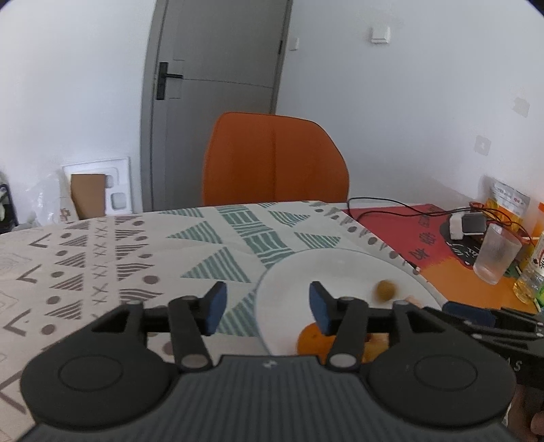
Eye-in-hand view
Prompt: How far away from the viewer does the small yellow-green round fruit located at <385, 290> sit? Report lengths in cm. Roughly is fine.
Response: 26 centimeters

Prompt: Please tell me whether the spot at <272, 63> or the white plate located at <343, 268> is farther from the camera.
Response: The spot at <272, 63>

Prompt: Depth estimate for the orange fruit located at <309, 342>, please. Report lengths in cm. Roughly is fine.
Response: 18 centimeters

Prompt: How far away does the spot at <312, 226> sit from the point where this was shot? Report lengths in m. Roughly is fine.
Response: 0.43 meters

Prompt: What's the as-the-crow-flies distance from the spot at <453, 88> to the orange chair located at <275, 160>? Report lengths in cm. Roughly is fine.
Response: 67 centimeters

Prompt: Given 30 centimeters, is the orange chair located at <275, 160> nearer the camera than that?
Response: No

